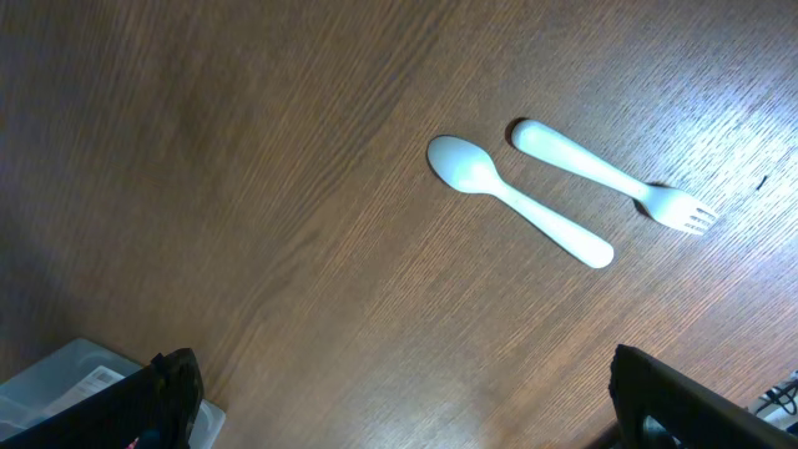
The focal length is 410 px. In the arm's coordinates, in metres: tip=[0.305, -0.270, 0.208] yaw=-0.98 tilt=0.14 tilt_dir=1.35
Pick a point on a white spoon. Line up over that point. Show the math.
White spoon: pixel (461, 162)
Spot straight below the gripper: (425, 176)
Gap right in the picture ≈ 0.025 m
Gap up in the picture ≈ 0.014 m
Picture right, in the arm's axes = (cos(yaw), sin(yaw)) = (cos(-0.98), sin(-0.98)) = (0.557, -0.830)
Picture up, in the arm's axes = (-sin(yaw), cos(yaw)) = (0.830, 0.557)
Move = gap right × picture right + gap up × picture up = 0.025 × (0.557, -0.830) + 0.014 × (0.830, 0.557) = (0.026, -0.013) m
Target = tip + move = (0.305, -0.270) + (0.026, -0.013) = (0.331, -0.283) m
Distance to move = √(0.026² + (-0.013)²) = 0.029 m
Lined up to begin with (within 0.02 m)? 0.029 ≥ 0.02, so no
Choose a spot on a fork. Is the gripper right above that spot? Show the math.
Fork: pixel (675, 207)
Spot straight below the gripper: (425, 176)
Gap right in the picture ≈ 0.173 m
Gap up in the picture ≈ -0.015 m
Picture right, in the arm's axes = (cos(yaw), sin(yaw)) = (cos(-0.98), sin(-0.98)) = (0.557, -0.830)
Picture up, in the arm's axes = (-sin(yaw), cos(yaw)) = (0.830, 0.557)
Move = gap right × picture right + gap up × picture up = 0.173 × (0.557, -0.830) + (-0.015) × (0.830, 0.557) = (0.084, -0.152) m
Target = tip + move = (0.305, -0.270) + (0.084, -0.152) = (0.389, -0.422) m
Distance to move = √(0.084² + (-0.152)²) = 0.174 m
Lined up (within 0.02 m)? 0.174 ≥ 0.02, so no
